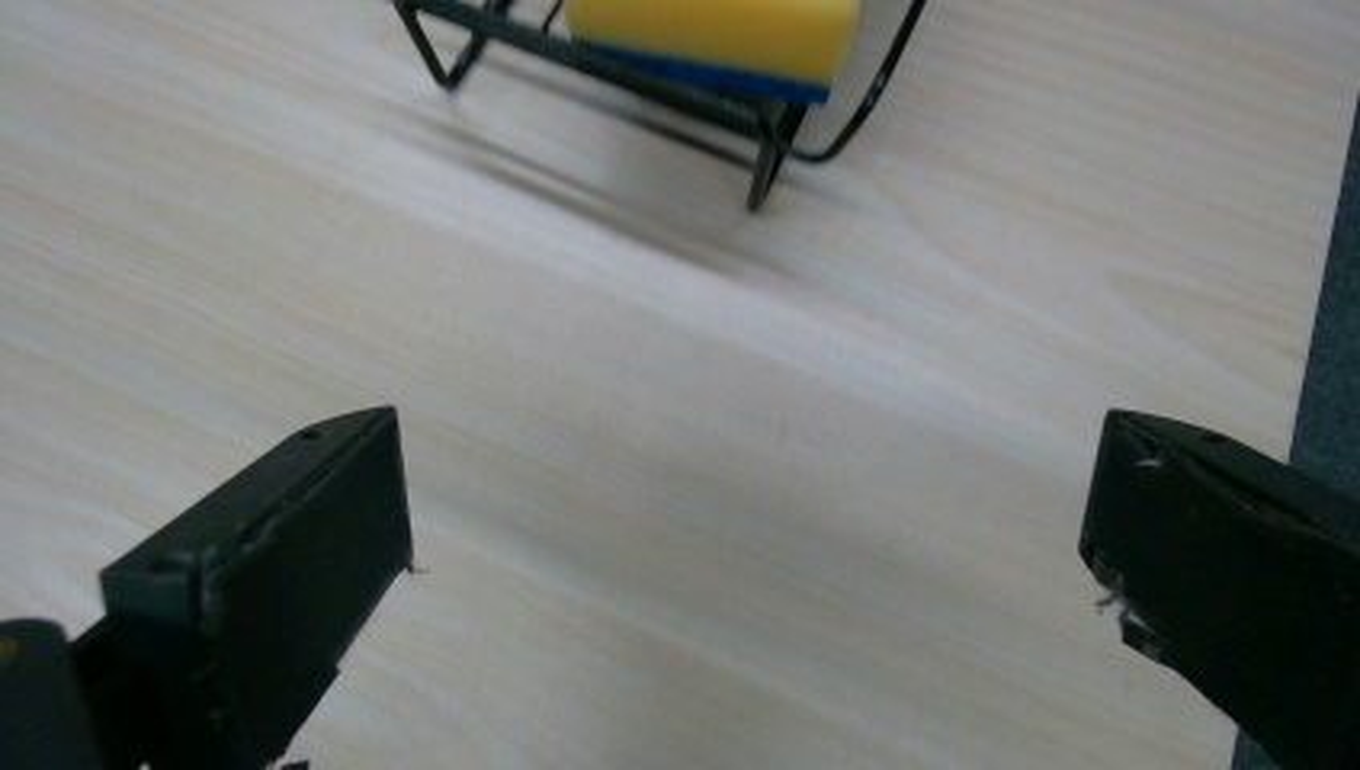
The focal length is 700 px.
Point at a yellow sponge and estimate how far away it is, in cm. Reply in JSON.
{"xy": [768, 46], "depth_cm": 16.6}
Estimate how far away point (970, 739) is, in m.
0.174
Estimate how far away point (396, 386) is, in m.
0.198
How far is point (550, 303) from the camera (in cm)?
20.6
